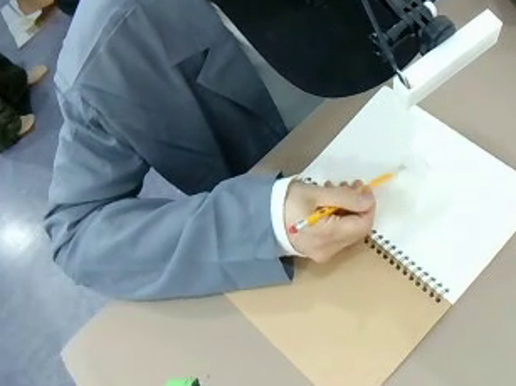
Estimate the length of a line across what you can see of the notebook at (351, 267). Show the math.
Actual span: about 27.9 cm
Edge pixels: (279, 349), (467, 139)
Span in pixels = sqrt((467 - 279)^2 + (349 - 139)^2) = 282 px
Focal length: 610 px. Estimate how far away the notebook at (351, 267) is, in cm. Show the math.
Depth = focal length * actual span / span in pixels = 610 * 27.9 / 282 = 60.4 cm
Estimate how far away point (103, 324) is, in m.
0.632
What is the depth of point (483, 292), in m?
0.541
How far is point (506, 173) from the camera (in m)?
0.577
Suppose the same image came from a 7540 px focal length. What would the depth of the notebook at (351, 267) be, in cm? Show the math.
Depth = focal length * actual span / span in pixels = 7540 * 27.9 / 282 = 746.0 cm
